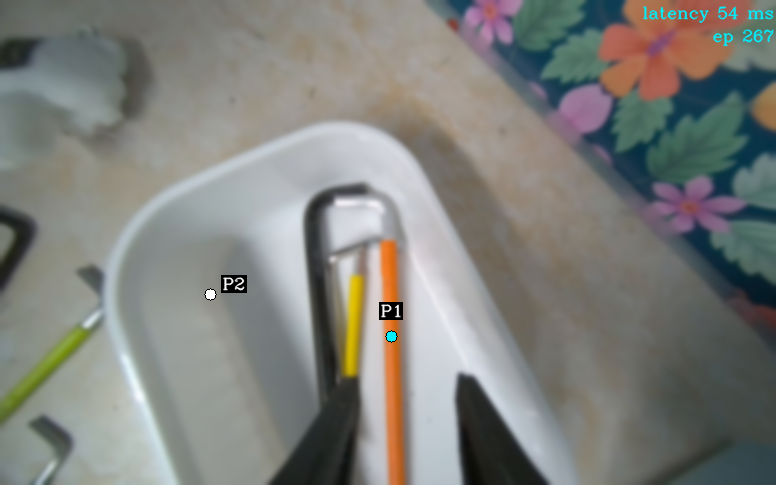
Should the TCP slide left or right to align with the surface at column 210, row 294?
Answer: left
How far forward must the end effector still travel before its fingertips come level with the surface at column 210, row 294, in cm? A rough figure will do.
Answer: 8 centimetres
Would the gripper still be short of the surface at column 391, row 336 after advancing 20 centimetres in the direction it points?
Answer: no
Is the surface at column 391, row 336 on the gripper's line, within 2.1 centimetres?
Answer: no
